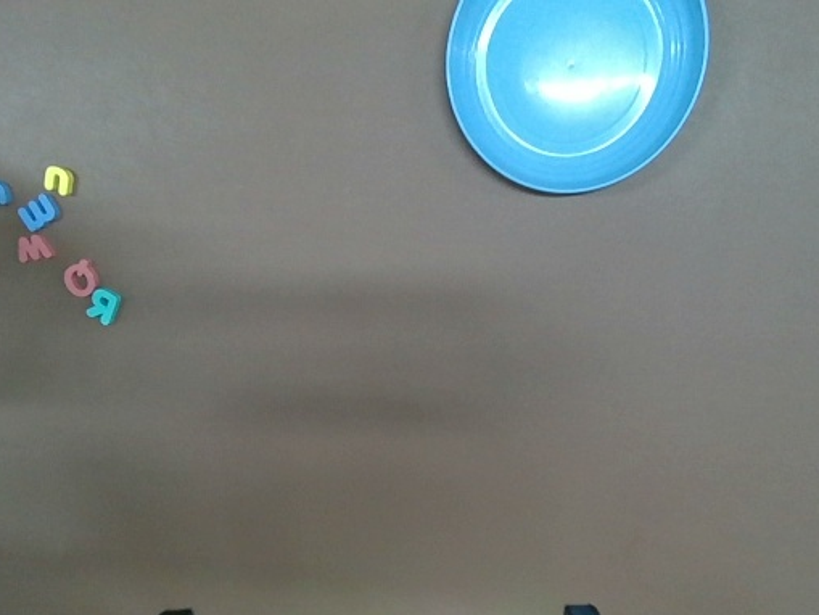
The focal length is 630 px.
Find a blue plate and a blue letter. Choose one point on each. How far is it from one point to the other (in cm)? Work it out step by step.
Blue plate: at (572, 92), depth ≈ 50.2 cm
Blue letter: at (42, 210), depth ≈ 59.7 cm
Gap in the image plane ≈ 49.4 cm
Depth gap = 59.7 - 50.2 = 9.5 cm
Total distance = √(gap in the image plane² + depth gap²) = √(49.4² + 9.5²) = 50.3 cm
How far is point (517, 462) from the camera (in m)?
0.611
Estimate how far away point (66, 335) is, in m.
0.643
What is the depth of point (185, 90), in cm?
54.9
